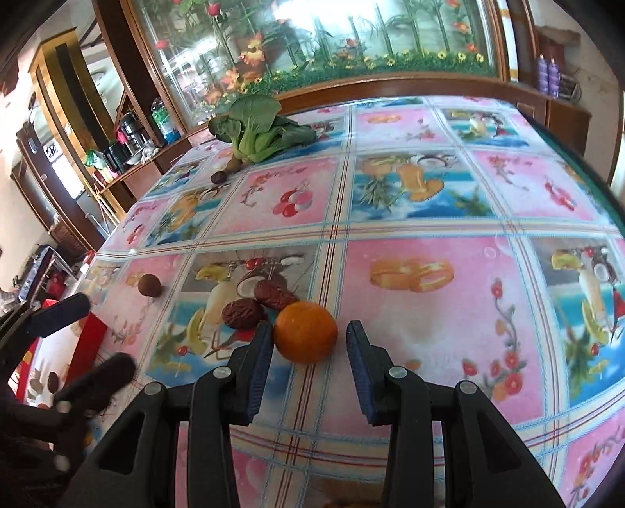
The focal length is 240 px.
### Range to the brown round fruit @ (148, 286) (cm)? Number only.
19.2

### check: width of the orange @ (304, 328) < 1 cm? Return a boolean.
False

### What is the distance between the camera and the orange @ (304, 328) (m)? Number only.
0.111

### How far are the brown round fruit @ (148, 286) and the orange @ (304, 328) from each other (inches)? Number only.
6.8

